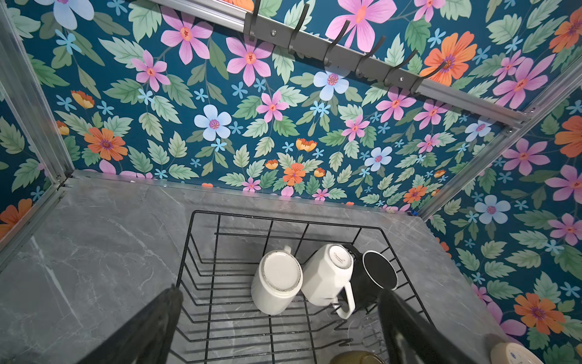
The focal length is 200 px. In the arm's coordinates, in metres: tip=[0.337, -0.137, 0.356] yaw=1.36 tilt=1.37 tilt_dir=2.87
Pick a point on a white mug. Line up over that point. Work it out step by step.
White mug: pixel (277, 279)
Going straight down, the gripper lands: below the picture
Gap right in the picture ≈ 0.072 m
Gap up in the picture ≈ 0.137 m
Picture right, in the arm's axes = (cos(yaw), sin(yaw)) = (cos(1.36), sin(1.36)) = (0.209, 0.978)
Picture up, in the arm's axes = (-sin(yaw), cos(yaw)) = (-0.978, 0.209)
Move = gap right × picture right + gap up × picture up = 0.072 × (0.209, 0.978) + 0.137 × (-0.978, 0.209) = (-0.119, 0.099) m
New position = tip + move = (0.337, -0.137) + (-0.119, 0.099) = (0.218, -0.038) m
Distance to move = √((-0.119)² + 0.099²) = 0.155 m
Lined up before the move (within 0.02 m)? 0.155 ≥ 0.02, so no
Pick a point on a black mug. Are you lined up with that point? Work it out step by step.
Black mug: pixel (374, 276)
Going straight down, the gripper lands: below the picture
Gap right in the picture ≈ 0.262 m
Gap up in the picture ≈ 0.160 m
Picture right, in the arm's axes = (cos(yaw), sin(yaw)) = (cos(1.36), sin(1.36)) = (0.209, 0.978)
Picture up, in the arm's axes = (-sin(yaw), cos(yaw)) = (-0.978, 0.209)
Move = gap right × picture right + gap up × picture up = 0.262 × (0.209, 0.978) + 0.160 × (-0.978, 0.209) = (-0.102, 0.290) m
New position = tip + move = (0.337, -0.137) + (-0.102, 0.290) = (0.235, 0.153) m
Distance to move = √((-0.102)² + 0.290²) = 0.307 m
Lined up (within 0.02 m)? 0.307 ≥ 0.02, so no
